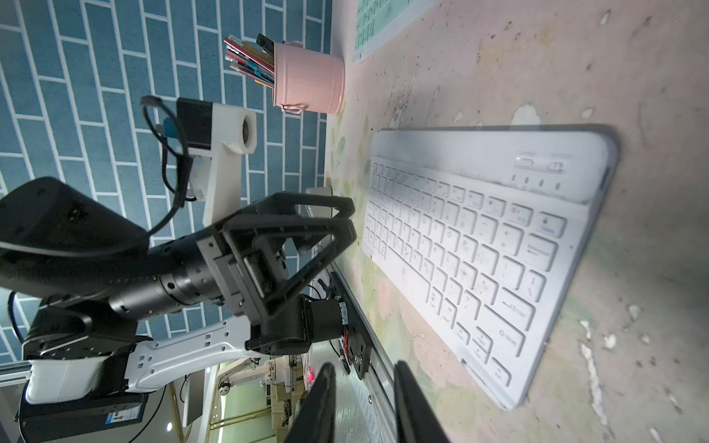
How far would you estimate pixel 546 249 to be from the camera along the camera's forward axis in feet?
0.429

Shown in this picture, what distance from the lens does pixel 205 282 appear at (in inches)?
7.36

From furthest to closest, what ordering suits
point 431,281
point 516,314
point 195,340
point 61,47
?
1. point 61,47
2. point 195,340
3. point 431,281
4. point 516,314

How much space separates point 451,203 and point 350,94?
0.287m

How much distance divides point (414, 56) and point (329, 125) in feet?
1.046

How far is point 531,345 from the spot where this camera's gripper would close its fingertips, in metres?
0.107

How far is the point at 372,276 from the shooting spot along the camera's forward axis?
335 millimetres

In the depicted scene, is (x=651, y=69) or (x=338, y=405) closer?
(x=651, y=69)

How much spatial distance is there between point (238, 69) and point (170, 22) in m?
0.191

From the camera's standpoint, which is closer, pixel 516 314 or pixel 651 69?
pixel 651 69

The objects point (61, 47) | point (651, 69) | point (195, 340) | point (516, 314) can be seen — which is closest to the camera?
point (651, 69)

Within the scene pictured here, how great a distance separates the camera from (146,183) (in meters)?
0.521

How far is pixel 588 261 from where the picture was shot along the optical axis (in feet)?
0.375

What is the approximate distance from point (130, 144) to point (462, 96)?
615 mm

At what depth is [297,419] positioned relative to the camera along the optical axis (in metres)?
0.067

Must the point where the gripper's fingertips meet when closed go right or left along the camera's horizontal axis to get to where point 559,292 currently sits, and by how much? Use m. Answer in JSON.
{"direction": "right", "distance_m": 0.101}

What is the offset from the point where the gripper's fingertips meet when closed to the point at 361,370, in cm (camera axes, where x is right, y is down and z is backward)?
(0.5, 13.5, -25.7)

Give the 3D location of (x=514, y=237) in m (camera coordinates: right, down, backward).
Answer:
(0.093, 0.004, -0.147)

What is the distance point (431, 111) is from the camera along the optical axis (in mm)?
213

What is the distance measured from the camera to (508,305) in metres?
0.152

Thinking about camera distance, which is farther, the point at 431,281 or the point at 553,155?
the point at 431,281

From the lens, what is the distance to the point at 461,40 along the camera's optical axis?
0.592ft

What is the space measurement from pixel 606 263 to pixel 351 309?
1.069ft

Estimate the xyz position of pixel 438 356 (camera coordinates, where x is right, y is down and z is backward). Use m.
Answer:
(0.070, 0.102, -0.214)

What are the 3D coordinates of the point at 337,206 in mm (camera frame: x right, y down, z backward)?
(-19, -21, -242)

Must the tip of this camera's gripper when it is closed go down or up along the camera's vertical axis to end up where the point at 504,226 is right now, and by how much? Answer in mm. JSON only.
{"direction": "up", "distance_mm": 52}

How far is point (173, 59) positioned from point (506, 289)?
644 millimetres
